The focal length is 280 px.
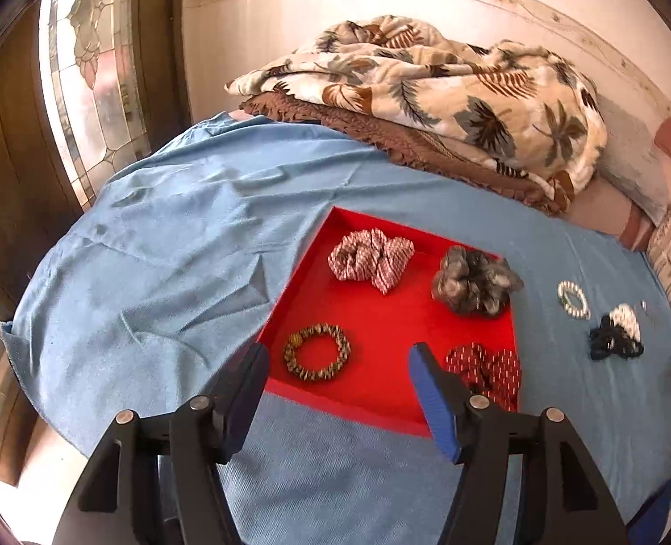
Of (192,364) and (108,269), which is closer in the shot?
(192,364)

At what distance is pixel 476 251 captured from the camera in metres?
0.297

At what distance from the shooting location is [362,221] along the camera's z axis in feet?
1.129

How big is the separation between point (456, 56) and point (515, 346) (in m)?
0.674

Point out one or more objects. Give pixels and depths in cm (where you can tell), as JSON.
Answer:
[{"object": "grey scrunchie", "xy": [474, 280], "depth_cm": 27.1}, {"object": "brown throw", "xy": [410, 142], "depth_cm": 52.0}, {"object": "folded palm-print blanket", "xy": [432, 93], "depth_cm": 44.4}, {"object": "red-and-white striped scrunchie", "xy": [372, 259], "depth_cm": 29.5}, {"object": "black-and-white hair clip", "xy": [617, 336]}, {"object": "red tray", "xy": [387, 405], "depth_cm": 21.4}]

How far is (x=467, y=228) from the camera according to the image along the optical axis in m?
0.405

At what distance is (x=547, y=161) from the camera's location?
43.1 centimetres

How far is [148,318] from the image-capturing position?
9.47 inches

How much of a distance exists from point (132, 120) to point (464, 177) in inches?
41.71

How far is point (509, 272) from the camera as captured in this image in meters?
0.262

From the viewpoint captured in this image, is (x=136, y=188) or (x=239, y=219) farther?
(x=136, y=188)

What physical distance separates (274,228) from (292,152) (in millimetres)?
241

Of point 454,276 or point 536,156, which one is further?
point 536,156

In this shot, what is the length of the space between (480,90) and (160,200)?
2.092 ft

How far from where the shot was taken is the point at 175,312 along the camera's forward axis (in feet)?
0.833

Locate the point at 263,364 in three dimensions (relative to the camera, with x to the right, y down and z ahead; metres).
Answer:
(-0.029, 0.037, 0.103)

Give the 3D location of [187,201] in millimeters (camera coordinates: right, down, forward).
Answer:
(-232, -111, 375)

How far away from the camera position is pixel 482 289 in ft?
0.867
